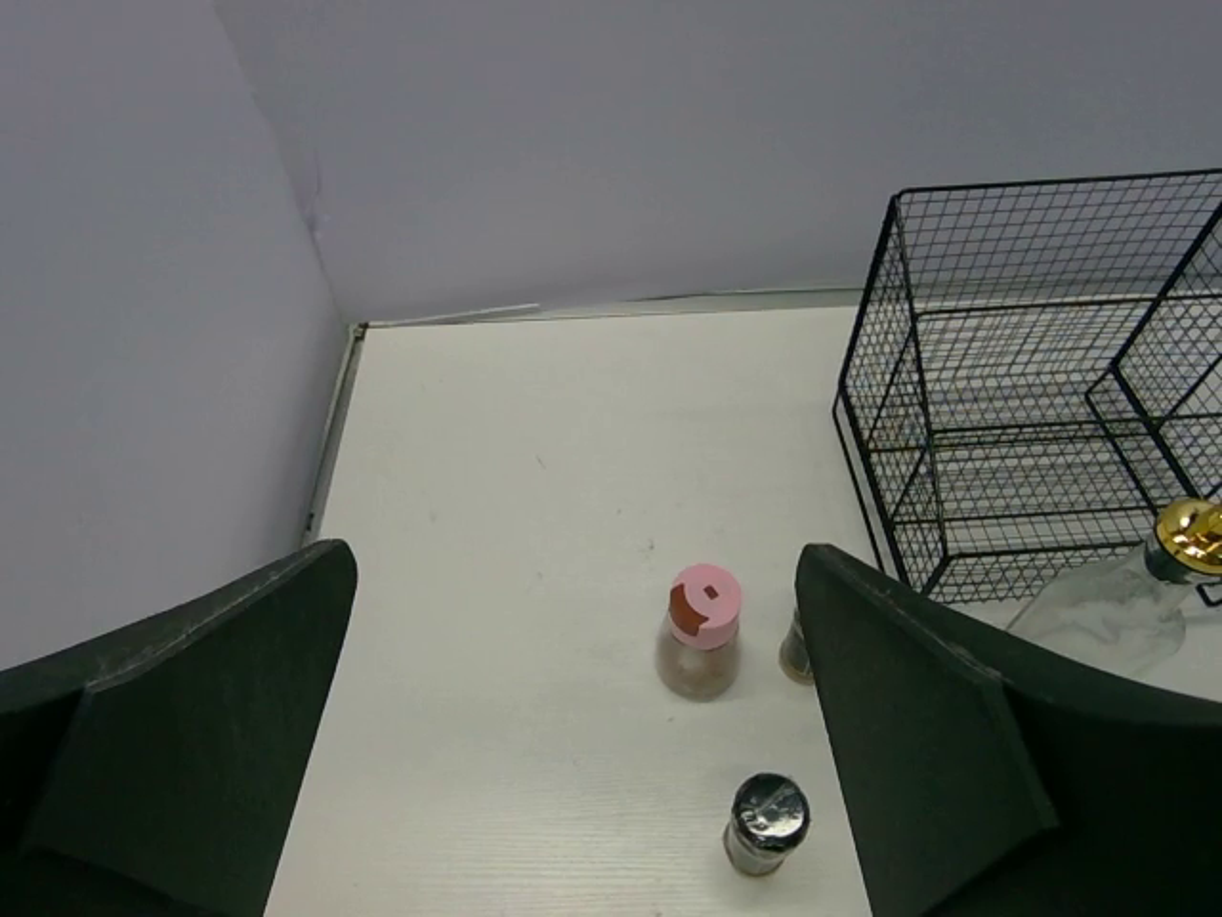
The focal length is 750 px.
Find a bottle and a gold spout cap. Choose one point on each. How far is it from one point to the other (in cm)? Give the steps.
Bottle: pixel (1110, 616), depth ≈ 35.5 cm
Gold spout cap: pixel (1190, 524), depth ≈ 31.3 cm
Offset in the image plane ≈ 4.8 cm
Depth offset = 35.5 − 31.3 = 4.2 cm
Straight-line distance = √(offset in the image plane² + depth offset²) = √(4.8² + 4.2²) = 6.4 cm
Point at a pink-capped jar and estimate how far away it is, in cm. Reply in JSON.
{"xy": [697, 640], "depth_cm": 47.3}
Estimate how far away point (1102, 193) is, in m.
0.714
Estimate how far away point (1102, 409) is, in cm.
67.0
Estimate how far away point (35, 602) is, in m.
0.381
